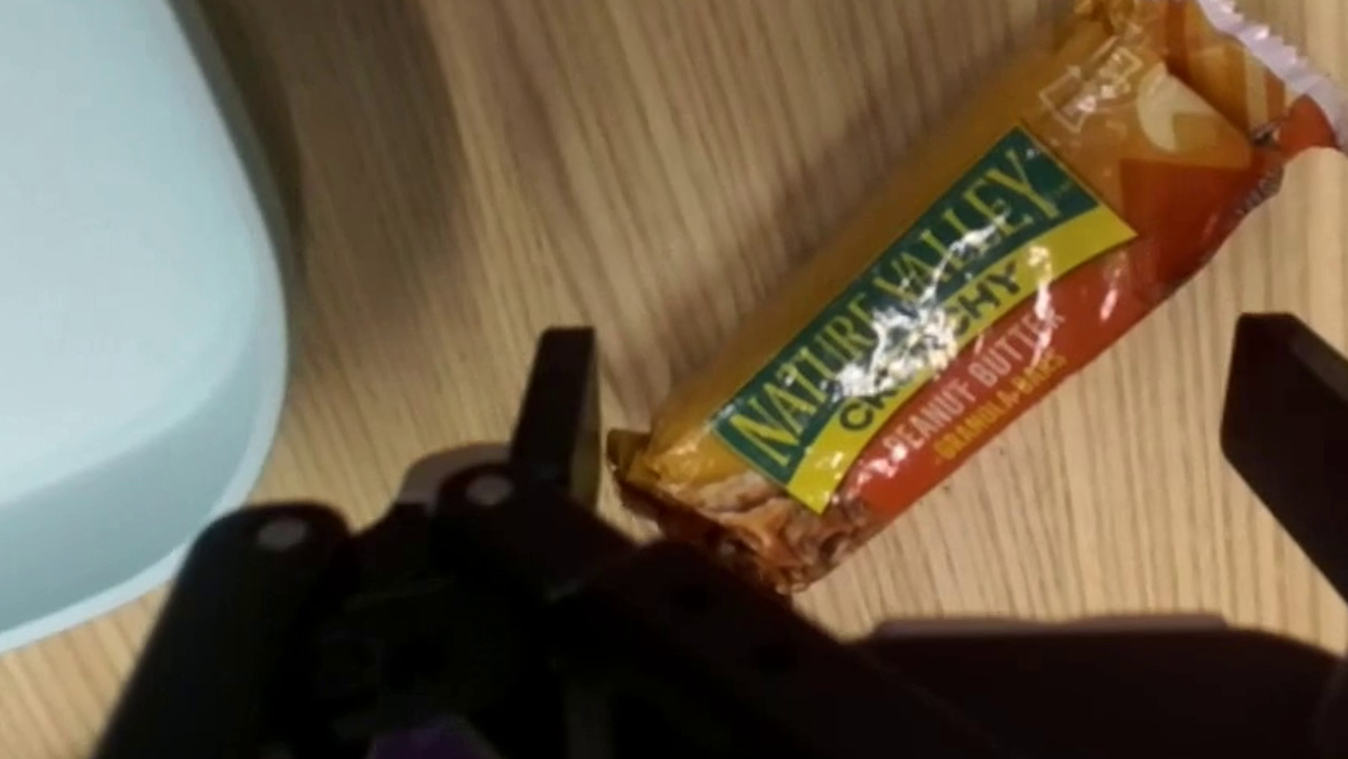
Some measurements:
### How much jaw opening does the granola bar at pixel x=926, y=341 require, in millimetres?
~41 millimetres

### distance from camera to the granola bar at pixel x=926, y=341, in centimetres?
~17.6 centimetres

